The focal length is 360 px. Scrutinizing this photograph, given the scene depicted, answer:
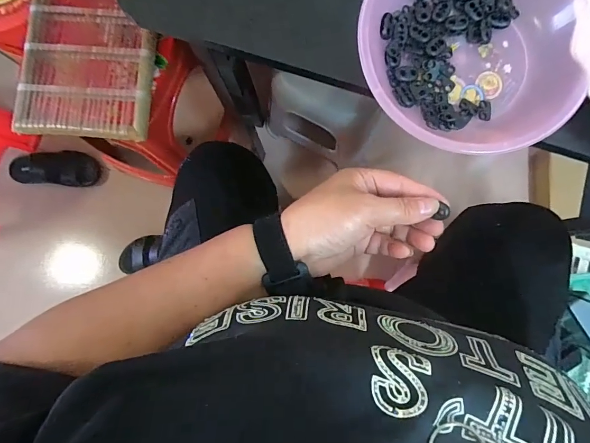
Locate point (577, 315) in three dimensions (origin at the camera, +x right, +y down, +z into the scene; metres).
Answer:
(0.522, 0.173, 0.657)

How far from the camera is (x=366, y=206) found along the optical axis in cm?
25.9

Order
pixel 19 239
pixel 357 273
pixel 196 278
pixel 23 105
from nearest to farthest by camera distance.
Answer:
pixel 196 278
pixel 23 105
pixel 357 273
pixel 19 239

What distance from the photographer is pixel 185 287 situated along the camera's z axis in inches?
10.25

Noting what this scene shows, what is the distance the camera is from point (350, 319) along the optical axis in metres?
0.228

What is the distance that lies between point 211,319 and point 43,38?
0.689 meters

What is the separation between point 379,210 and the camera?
0.263 m

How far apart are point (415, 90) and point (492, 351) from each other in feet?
0.737

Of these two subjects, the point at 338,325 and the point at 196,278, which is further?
the point at 196,278

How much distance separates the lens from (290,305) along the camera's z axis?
241 millimetres

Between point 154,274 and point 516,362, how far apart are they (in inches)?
9.58

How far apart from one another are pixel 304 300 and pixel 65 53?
676 mm

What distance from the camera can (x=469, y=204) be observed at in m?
0.996

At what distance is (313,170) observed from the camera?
1114mm

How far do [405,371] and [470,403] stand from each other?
3.8 cm

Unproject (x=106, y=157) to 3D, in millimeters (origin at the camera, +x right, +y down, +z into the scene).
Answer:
(-490, -166, 970)

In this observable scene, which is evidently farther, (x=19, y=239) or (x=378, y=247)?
(x=19, y=239)

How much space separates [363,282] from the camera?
0.978 meters

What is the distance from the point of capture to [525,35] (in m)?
0.326

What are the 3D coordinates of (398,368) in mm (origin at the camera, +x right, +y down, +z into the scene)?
(53, 75, 186)

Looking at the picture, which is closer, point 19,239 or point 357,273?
point 357,273

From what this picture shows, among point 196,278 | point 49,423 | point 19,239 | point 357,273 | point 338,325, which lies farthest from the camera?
point 19,239

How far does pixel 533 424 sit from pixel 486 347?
57 millimetres
